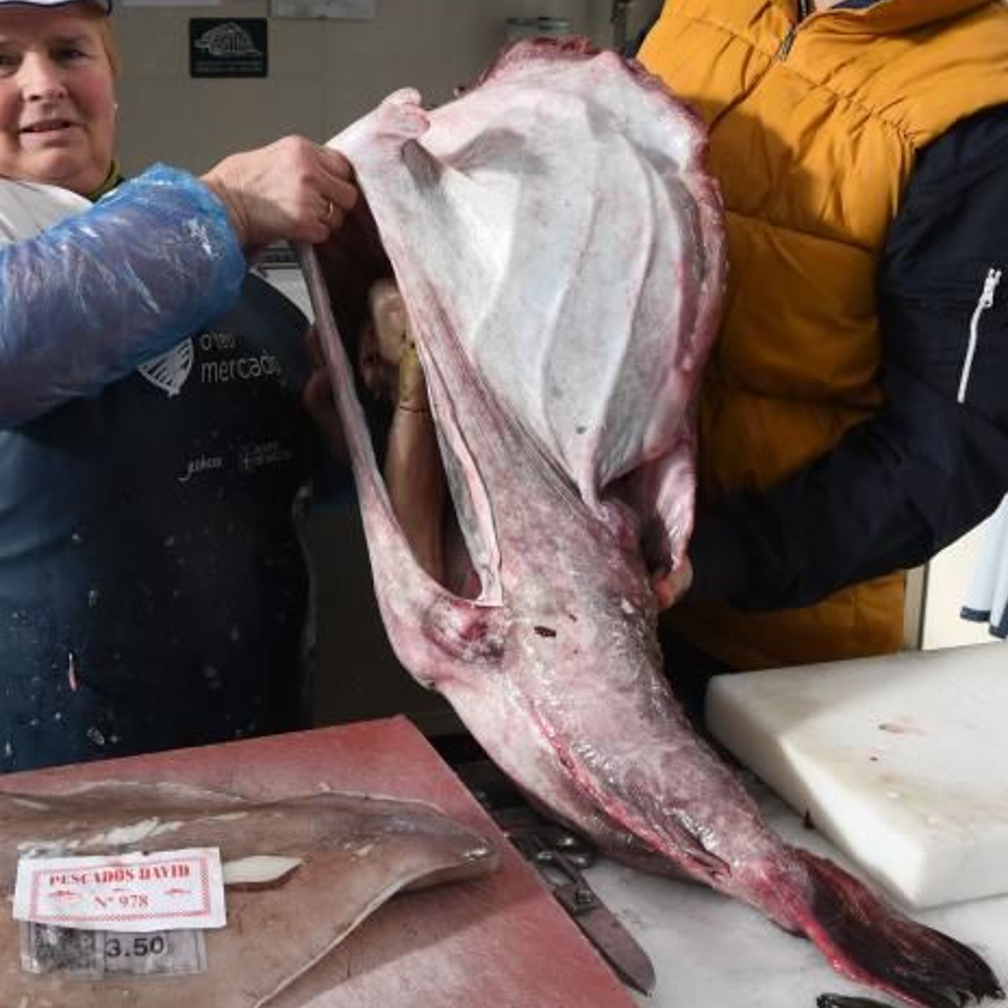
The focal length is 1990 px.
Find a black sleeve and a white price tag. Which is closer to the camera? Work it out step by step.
Black sleeve: pixel (935, 368), depth: about 165.8 cm
White price tag: pixel (122, 891), depth: about 125.0 cm
Compare the depths: 125.0 < 165.8
Answer: white price tag
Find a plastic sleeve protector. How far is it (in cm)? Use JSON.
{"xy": [68, 305], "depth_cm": 148.3}
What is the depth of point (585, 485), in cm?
148.8
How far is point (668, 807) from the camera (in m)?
1.357
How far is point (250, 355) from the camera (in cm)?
170.1
